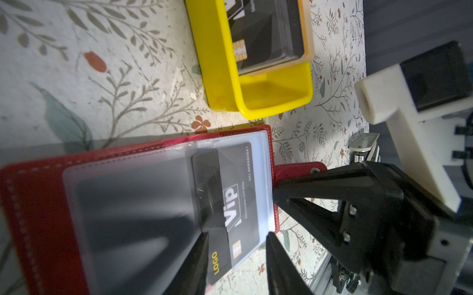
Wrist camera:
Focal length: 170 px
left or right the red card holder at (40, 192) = left
